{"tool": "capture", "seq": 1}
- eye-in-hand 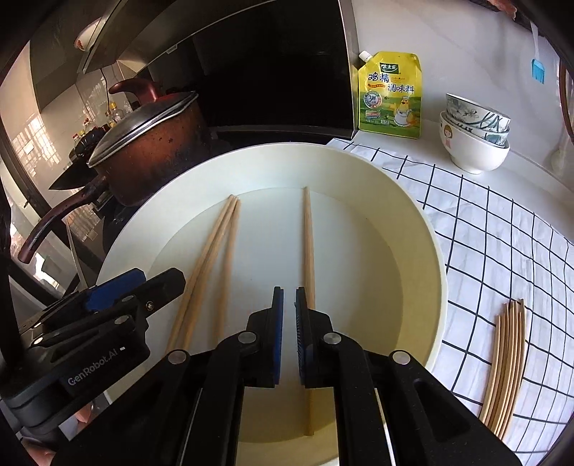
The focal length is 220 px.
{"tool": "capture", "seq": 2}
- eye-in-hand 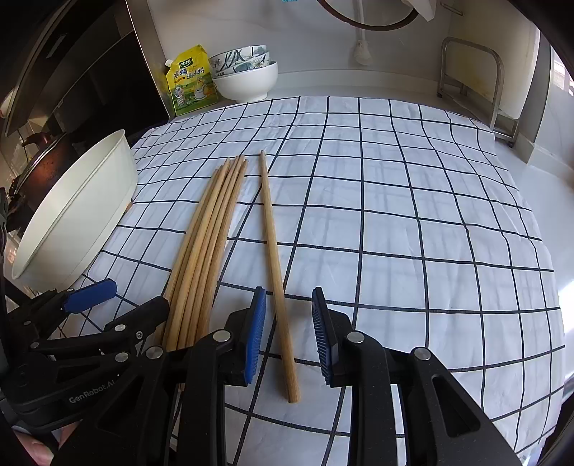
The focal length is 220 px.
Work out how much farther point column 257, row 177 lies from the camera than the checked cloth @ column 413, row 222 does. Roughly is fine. Just about 0.06 m.
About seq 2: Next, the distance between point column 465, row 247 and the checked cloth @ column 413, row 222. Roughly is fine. Best guess: 0.05 m.
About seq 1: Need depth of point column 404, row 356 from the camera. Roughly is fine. 0.06 m, roughly.
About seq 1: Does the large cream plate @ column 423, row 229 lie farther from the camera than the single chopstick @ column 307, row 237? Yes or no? no
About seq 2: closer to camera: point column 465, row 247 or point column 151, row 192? Point column 465, row 247 is closer to the camera.
